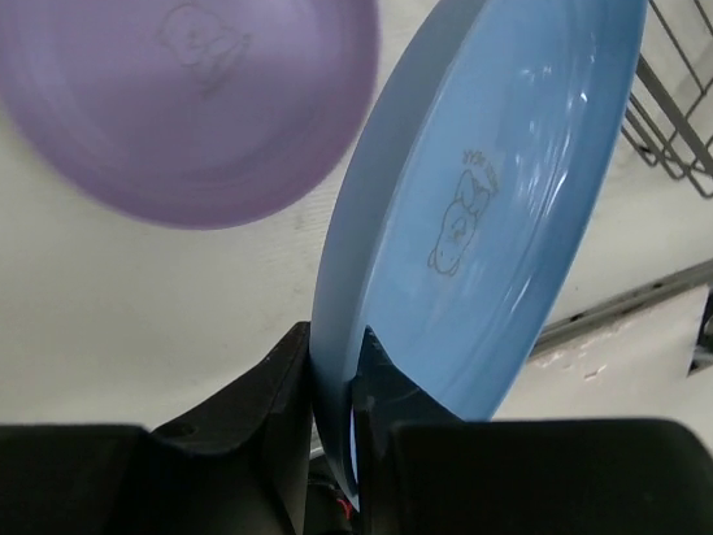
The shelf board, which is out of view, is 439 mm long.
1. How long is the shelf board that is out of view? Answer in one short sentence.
The shelf board is 439 mm long.
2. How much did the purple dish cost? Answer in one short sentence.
The photo can't show what the purple dish cost.
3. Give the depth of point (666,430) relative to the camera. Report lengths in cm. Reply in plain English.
Point (666,430) has a depth from the camera of 3.4 cm.
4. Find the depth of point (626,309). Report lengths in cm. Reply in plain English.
The camera is separated from point (626,309) by 53.6 cm.
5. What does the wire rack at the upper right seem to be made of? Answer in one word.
Metal
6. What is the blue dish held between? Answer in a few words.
The black gripper fingers
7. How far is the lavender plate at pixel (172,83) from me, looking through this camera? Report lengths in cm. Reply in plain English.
Measured from the camera, the lavender plate at pixel (172,83) is 27.4 cm away.
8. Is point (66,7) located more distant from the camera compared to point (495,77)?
Yes.
